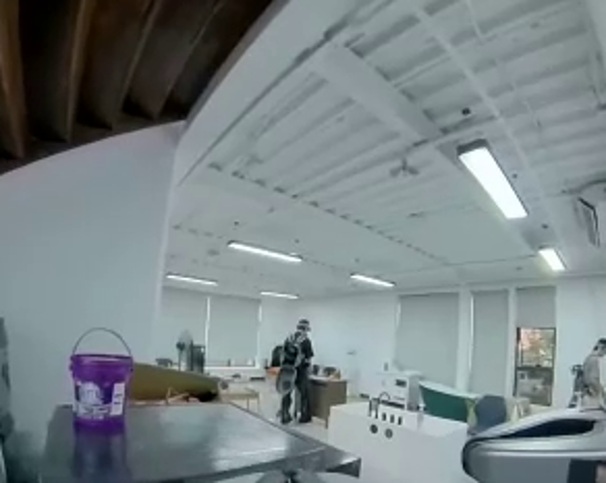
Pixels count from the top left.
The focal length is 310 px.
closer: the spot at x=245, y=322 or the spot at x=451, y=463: The spot at x=451, y=463.
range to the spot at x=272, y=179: 3.14 m.
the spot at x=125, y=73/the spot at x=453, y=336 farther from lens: The spot at x=453, y=336.
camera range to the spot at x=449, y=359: 5.01 m.
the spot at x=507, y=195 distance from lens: 2.24 m.
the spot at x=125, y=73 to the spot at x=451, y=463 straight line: 3.83 m.
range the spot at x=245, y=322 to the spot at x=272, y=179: 3.33 m.
